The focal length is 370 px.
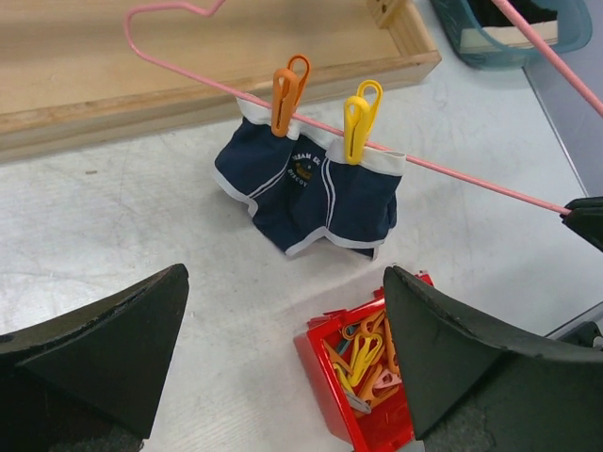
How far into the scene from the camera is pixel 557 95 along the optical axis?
26.64 inches

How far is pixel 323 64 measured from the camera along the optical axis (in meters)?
0.49

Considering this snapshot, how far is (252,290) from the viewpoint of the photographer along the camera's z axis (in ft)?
1.25

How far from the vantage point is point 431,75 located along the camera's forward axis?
1.857 feet

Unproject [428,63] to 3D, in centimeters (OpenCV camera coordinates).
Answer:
(17.4, -22.5, 49.6)

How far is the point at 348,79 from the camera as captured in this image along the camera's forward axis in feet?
1.47

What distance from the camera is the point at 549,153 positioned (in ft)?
2.02

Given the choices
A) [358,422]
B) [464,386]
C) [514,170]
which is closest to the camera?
[464,386]

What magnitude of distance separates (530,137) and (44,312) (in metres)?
0.71

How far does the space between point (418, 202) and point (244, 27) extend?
317 mm

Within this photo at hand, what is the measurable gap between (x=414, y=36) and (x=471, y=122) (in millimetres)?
159

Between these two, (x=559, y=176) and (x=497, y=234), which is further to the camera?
(x=559, y=176)

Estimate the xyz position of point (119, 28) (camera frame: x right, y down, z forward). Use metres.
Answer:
(-0.200, -0.223, 0.405)

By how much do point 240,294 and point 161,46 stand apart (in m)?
0.29

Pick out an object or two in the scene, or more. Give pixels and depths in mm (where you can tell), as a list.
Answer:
- orange plastic clip (287,94): 248 mm
- thin pink wire hanger (452,174)

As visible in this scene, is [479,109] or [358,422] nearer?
[358,422]

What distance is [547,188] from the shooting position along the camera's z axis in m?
0.59

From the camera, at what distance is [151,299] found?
11.5 centimetres
